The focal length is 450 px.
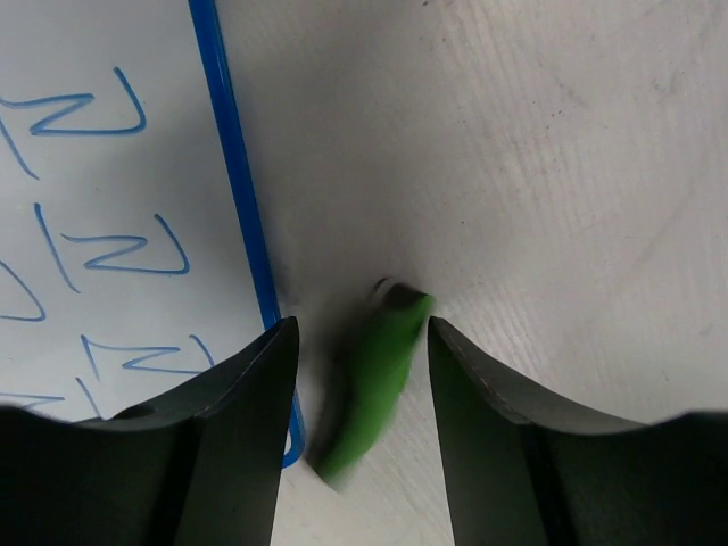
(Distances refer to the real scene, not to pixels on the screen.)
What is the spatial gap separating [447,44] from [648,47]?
0.06 m

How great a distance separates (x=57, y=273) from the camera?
0.16 meters

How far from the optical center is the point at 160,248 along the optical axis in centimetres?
15.2

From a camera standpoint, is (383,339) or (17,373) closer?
(383,339)

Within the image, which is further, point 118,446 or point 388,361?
point 388,361

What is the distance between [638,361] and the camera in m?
0.17

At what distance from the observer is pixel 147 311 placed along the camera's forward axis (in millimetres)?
165

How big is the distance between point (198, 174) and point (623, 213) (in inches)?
5.43

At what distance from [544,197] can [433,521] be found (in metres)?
0.18

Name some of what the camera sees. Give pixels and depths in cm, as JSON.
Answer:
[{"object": "small green eraser", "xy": [375, 381], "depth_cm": 17.4}]

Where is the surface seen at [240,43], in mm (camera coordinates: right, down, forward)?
(-34, -65, 121)

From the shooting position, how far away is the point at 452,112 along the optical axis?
0.13 m

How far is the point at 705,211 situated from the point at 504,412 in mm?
118

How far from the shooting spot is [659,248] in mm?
148

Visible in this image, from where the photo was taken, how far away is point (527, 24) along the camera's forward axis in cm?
11.7

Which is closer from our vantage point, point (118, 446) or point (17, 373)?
point (118, 446)

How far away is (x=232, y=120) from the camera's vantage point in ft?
0.43

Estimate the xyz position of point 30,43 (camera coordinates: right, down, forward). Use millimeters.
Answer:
(-92, -65, 122)
